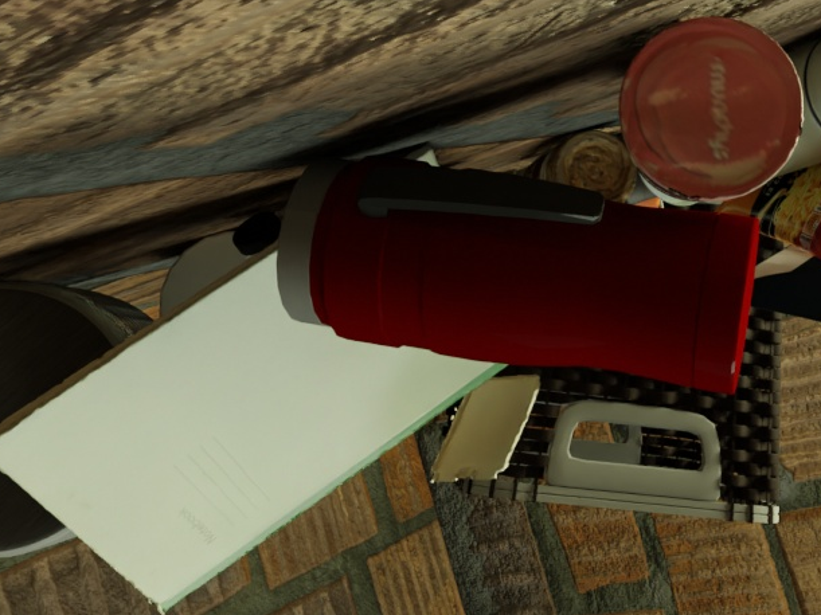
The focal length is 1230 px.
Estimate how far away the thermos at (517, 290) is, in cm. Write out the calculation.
Edges: (277, 239), (751, 303)
Physical span across the view ≈ 20.6 cm
Span in pixels = √((751 - 277)² + (303 - 239)²) = 478 px
Distance from the camera = focal length · physical span / span in pixels = 1230 · 20.6 / 478 = 53.0 cm
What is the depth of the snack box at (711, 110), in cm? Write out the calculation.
Edges: (711, 17), (711, 202)
Physical span across the view ≈ 8.0 cm
Span in pixels = 202 - 17 = 185 px
Distance from the camera = focal length · physical span / span in pixels = 1230 · 8.0 / 185 = 53.2 cm
